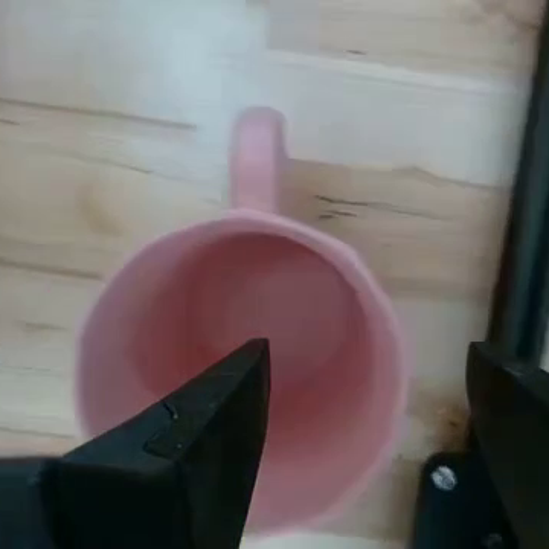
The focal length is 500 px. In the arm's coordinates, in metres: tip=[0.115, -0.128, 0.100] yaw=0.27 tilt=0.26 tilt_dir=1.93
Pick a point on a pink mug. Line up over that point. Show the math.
Pink mug: pixel (313, 351)
Going straight down, the gripper lands at: (353, 295)
Error right in the picture ≈ -0.019 m
Error up in the picture ≈ -0.027 m
Picture right, in the arm's axes = (cos(yaw), sin(yaw)) = (cos(0.27), sin(0.27)) = (0.964, 0.267)
Picture up, in the arm's axes = (-sin(yaw), cos(yaw)) = (-0.267, 0.964)
Move = error right · picture right + error up · picture up = -0.019 · (0.964, 0.267) + (-0.027) · (-0.267, 0.964) = (-0.011, -0.031) m
New position = tip + move = (0.115, -0.128) + (-0.011, -0.031) = (0.104, -0.159) m
Distance to move = √((-0.011)² + (-0.031)²) = 0.033 m
Already lined up (within 0.02 m)? 0.033 ≥ 0.02, so no
